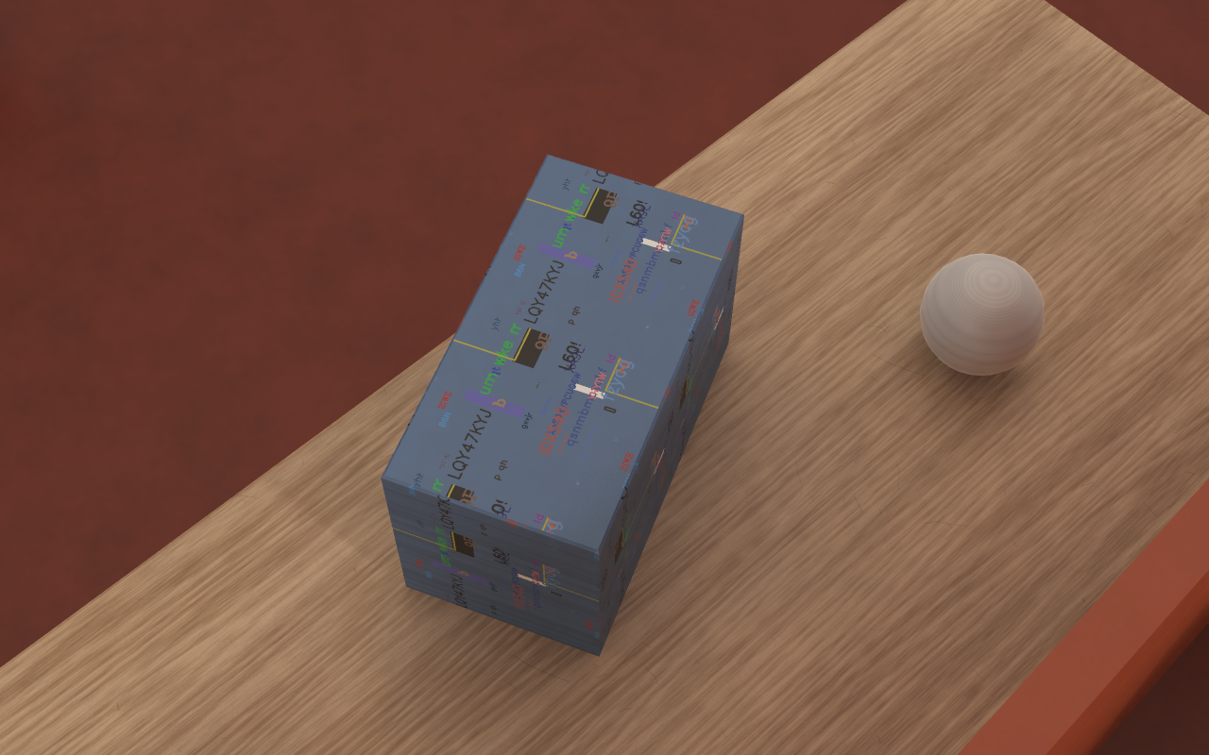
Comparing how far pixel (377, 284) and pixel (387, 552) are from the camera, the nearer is pixel (387, 552).
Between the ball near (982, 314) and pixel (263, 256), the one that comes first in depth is the ball near (982, 314).
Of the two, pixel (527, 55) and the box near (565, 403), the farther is pixel (527, 55).
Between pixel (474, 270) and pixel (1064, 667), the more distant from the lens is pixel (474, 270).
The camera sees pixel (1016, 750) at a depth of 268 millimetres.
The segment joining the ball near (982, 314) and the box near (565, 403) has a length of 146 millimetres.
